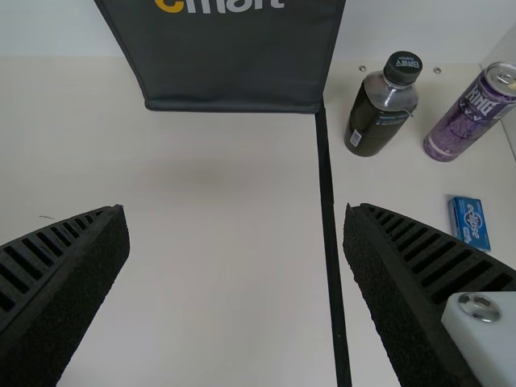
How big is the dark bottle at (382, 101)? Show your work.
Physical size ≈ 16.3 cm
Endpoints: (347, 147), (418, 57)
Apparent size = √((418 − 347)² + (147 − 57)²) = 115 px
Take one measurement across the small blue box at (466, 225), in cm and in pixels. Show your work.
Physical size ≈ 4.4 cm
Endpoints: (452, 228), (484, 222)
Apparent size = √((484 − 452)² + (228 − 222)²) = 33 px
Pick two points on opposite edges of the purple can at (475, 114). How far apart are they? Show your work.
Physical size ≈ 5.5 cm
Endpoints: (460, 97), (488, 128)
Apparent size = √((488 − 460)² + (128 − 97)²) = 42 px
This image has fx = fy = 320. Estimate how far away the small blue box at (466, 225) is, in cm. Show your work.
Depth = focal length × physical size / apparent size = 320 × 4.4 / 33 = 42.7 cm
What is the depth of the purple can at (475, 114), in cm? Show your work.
Depth = focal length × physical size / apparent size = 320 × 5.5 / 42 = 41.9 cm
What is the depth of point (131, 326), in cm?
39.8
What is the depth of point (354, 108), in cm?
45.5
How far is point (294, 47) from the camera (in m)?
0.426
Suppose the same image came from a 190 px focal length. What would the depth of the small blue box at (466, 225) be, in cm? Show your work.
Depth = focal length × physical size / apparent size = 190 × 4.4 / 33 = 25.3 cm
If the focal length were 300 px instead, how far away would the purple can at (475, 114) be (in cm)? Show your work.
Depth = focal length × physical size / apparent size = 300 × 5.5 / 42 = 39.3 cm
